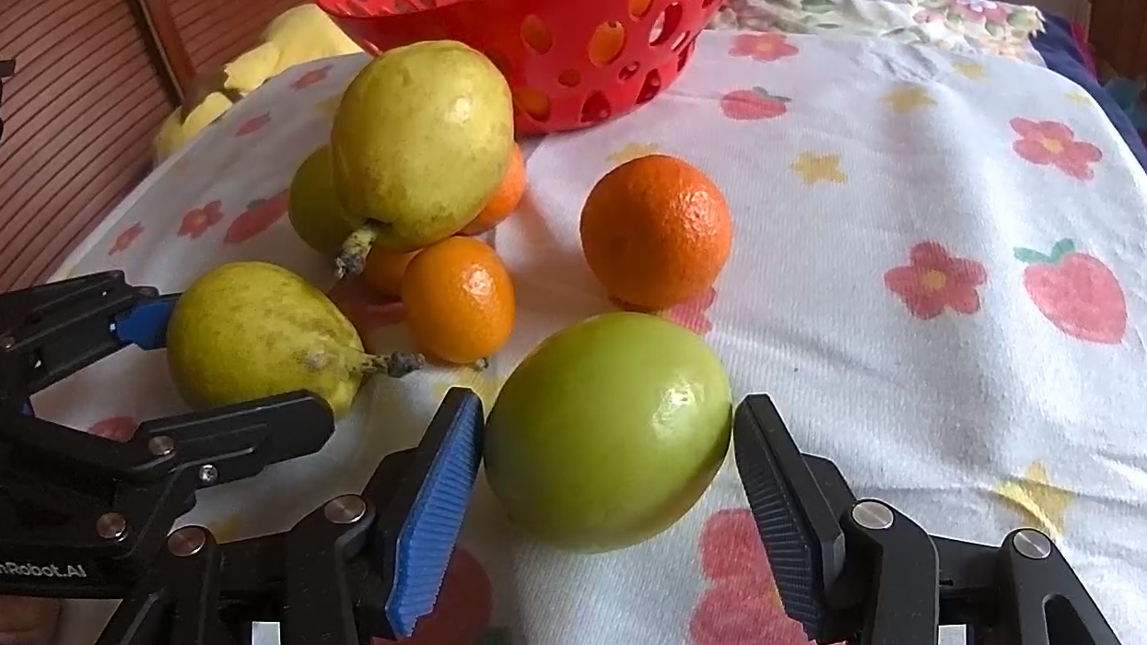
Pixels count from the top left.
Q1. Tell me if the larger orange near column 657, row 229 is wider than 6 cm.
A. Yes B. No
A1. B

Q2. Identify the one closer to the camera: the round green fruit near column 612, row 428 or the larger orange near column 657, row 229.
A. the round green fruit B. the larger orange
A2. A

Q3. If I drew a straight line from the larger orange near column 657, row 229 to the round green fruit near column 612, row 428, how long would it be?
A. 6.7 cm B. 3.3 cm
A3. A

